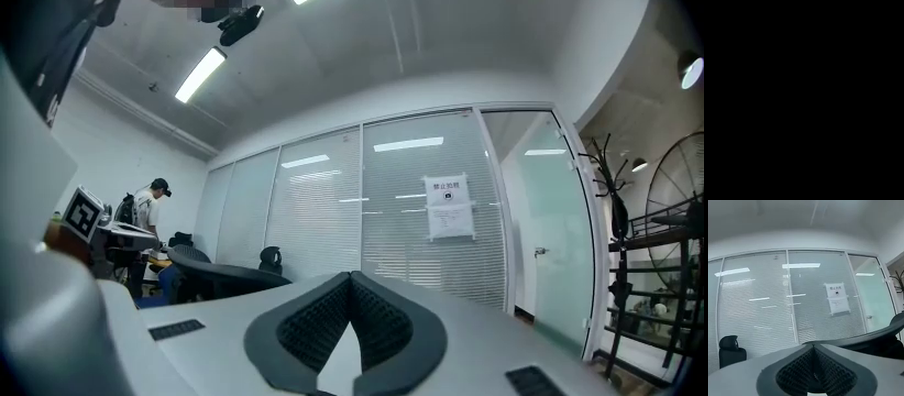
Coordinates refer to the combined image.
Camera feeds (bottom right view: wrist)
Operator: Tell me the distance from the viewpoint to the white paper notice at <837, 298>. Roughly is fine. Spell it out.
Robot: one hundred forty-seven centimetres
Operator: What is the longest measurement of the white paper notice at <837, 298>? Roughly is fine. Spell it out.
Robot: forty-six centimetres
